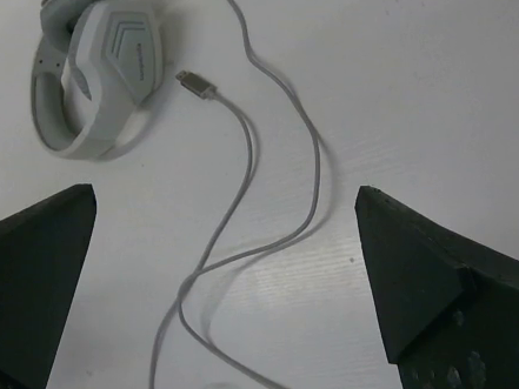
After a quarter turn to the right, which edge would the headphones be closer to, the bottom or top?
top
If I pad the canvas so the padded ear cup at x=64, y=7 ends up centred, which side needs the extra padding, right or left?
left
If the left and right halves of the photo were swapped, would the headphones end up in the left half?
no
